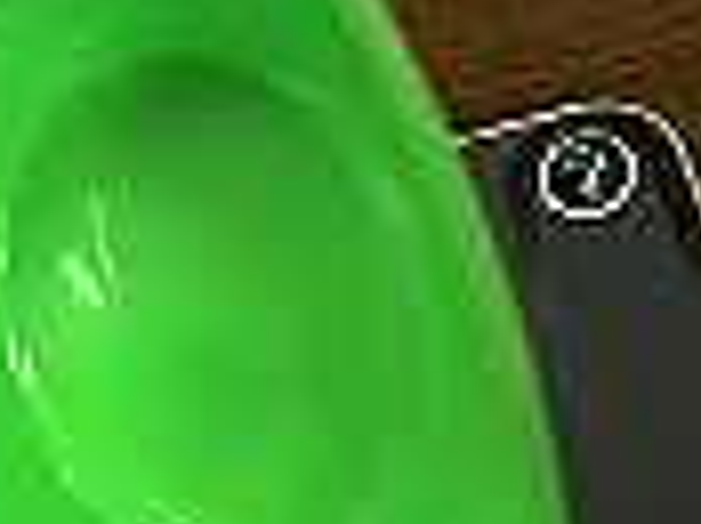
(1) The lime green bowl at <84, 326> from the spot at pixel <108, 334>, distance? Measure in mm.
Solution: 7 mm.
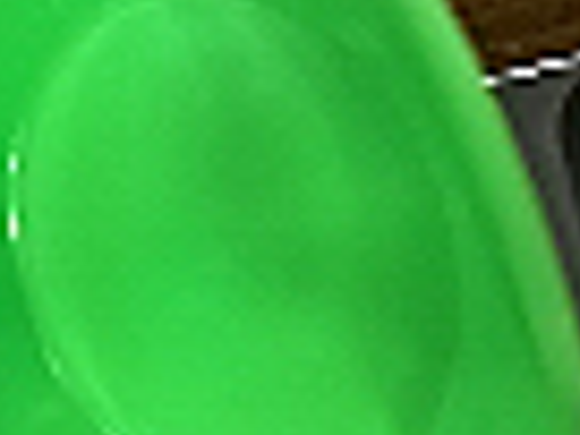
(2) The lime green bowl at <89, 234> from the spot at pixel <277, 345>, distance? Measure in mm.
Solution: 51 mm.
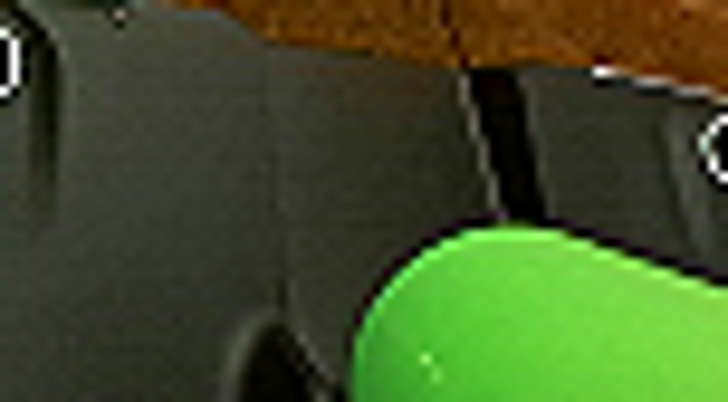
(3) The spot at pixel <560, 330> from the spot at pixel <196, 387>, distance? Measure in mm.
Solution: 320 mm.
